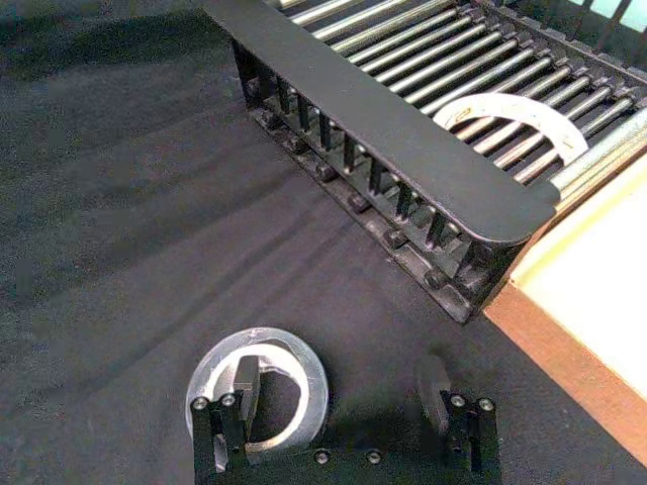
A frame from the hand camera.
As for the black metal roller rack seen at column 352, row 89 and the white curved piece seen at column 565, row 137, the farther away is the white curved piece.
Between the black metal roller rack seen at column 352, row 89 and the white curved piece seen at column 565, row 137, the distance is 15.1 centimetres.
